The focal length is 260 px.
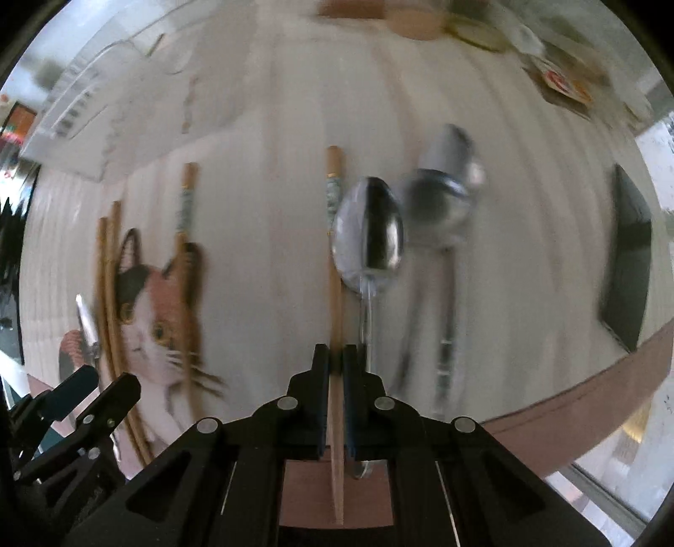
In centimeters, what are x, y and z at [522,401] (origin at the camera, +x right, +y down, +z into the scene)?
(10.1, 6.3, 10.5)

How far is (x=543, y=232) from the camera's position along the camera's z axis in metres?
0.113

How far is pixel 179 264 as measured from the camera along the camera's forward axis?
132 millimetres

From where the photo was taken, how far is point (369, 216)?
105 mm

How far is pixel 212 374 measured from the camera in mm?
124

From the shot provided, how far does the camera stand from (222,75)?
145mm

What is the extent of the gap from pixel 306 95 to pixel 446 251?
130 mm

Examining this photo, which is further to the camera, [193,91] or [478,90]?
[193,91]

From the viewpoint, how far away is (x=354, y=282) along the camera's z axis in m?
0.113

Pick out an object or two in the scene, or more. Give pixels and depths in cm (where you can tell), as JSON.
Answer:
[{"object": "pinkish-brown table", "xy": [569, 408]}, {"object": "steel spoon", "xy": [367, 236], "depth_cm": 10.5}]

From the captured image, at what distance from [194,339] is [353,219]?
0.105 metres

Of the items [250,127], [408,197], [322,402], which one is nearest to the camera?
[322,402]

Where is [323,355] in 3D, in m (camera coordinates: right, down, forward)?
(-0.006, 0.030, 0.109)

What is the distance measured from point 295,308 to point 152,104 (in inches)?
9.43

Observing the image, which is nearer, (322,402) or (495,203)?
(322,402)

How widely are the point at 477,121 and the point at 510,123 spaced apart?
0.029 m

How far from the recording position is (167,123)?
14.6cm

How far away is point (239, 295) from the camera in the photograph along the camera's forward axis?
0.126 metres
